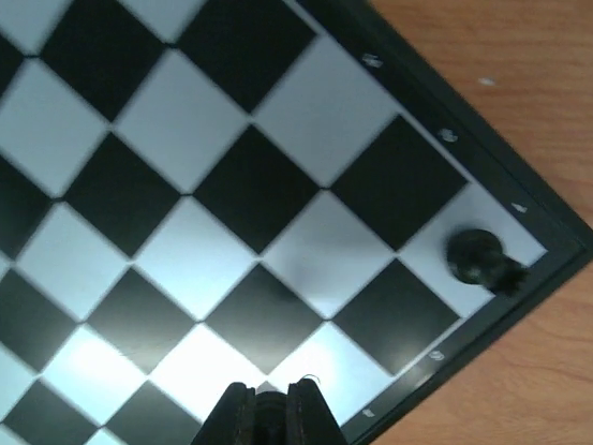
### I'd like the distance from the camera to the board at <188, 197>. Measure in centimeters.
13.8

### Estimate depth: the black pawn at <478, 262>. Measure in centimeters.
12.5

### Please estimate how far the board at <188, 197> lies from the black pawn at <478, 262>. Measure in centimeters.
9.3

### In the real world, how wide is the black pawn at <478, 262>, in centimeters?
1.6

